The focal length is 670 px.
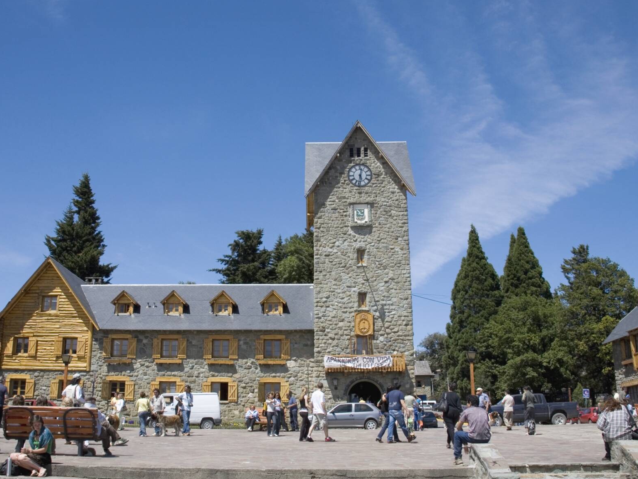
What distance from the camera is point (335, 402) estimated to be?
3862 cm

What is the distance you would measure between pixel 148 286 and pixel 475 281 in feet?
105

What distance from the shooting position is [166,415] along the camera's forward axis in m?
21.9

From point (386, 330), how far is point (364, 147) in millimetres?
11820

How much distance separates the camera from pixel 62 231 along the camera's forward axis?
64375 mm

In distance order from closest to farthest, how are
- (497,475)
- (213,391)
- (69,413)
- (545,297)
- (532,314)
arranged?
(497,475) → (69,413) → (213,391) → (532,314) → (545,297)

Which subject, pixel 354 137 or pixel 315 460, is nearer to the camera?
pixel 315 460

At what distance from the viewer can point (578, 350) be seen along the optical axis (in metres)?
51.3

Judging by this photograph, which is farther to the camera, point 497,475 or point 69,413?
point 69,413

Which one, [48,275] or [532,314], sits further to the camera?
[532,314]

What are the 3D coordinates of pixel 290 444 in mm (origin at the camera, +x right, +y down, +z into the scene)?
(-840, 5950, 19464)

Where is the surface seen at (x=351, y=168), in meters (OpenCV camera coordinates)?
(2.03, -4.52, 43.17)

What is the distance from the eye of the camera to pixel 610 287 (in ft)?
177

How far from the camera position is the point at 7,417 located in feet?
42.4

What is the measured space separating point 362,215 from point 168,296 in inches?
517

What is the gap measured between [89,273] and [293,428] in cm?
4039

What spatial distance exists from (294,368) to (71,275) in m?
16.2

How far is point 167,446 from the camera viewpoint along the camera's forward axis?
1721 centimetres

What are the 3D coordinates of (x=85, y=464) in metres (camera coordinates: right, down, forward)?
(-4.09, 3.93, 11.52)

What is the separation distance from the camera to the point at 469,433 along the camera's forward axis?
13014mm

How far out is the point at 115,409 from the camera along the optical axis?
84.1 ft

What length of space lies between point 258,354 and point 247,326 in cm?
183

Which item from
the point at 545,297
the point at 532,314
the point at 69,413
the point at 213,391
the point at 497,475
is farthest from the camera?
the point at 545,297
